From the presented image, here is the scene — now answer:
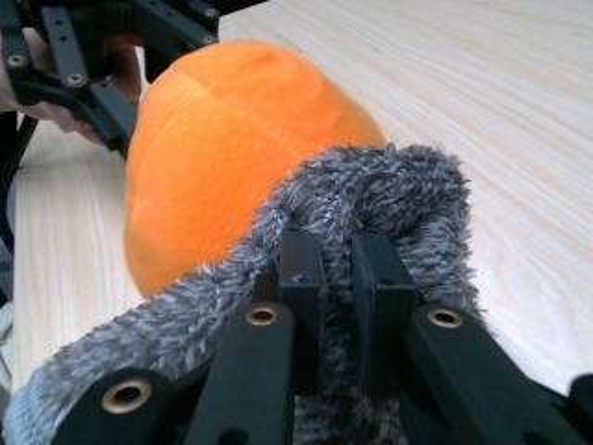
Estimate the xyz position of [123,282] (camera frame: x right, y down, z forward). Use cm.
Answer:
(-10.1, 3.5, 23.2)

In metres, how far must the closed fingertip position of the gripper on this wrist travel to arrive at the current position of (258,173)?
0.04

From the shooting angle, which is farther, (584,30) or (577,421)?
(584,30)

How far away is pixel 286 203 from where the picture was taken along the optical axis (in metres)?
0.11

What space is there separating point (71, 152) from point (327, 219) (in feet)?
1.04

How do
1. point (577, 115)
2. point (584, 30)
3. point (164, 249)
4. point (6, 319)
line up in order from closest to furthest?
point (164, 249) < point (577, 115) < point (6, 319) < point (584, 30)

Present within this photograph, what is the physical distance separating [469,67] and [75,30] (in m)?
0.30

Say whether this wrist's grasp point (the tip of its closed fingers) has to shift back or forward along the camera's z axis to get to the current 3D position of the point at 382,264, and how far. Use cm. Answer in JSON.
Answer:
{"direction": "back", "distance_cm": 3.1}

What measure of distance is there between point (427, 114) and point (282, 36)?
0.731 feet

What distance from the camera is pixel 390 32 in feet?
1.38

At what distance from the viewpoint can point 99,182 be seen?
30.4 cm

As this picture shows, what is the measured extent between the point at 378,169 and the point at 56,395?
0.09 metres

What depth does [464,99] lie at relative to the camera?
0.32 meters

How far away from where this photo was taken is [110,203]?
28.5cm

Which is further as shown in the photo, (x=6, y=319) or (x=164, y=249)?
(x=6, y=319)

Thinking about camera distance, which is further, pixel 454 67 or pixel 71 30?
pixel 454 67

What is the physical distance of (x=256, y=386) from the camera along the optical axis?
2.11 inches

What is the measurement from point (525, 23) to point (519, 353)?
1.171 feet

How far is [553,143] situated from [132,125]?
0.26m

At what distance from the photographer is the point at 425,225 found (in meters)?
0.12

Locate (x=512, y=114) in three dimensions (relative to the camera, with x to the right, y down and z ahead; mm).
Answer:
(158, -79, 296)

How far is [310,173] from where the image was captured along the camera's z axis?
0.11 m

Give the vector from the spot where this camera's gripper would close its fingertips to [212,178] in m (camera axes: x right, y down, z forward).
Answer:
(-0.035, -0.021, 0.022)

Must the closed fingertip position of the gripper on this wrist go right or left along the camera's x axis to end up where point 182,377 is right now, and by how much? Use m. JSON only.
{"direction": "left", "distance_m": 0.026}

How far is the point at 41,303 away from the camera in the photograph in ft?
0.75

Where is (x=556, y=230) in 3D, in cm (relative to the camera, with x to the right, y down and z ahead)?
(14.0, 0.4, 21.8)

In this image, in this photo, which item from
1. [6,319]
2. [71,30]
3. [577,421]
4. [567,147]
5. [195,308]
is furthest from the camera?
[6,319]
